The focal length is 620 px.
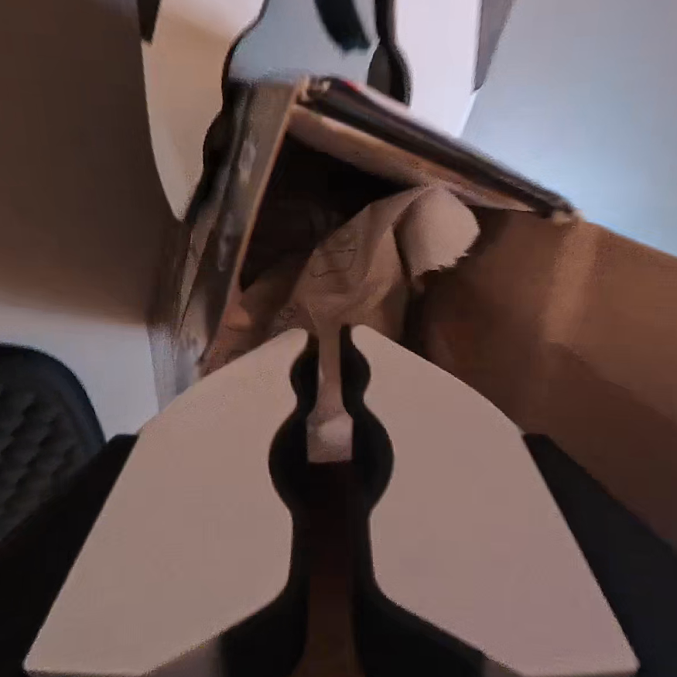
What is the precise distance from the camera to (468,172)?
0.422 ft

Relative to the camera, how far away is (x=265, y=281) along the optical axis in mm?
167

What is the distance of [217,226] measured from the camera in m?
0.166

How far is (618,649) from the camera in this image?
0.210 ft

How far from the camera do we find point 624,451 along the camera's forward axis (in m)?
0.115

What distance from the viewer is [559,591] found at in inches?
2.77

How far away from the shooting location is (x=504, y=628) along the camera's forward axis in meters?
0.066

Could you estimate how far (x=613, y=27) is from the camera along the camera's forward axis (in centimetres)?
37.3
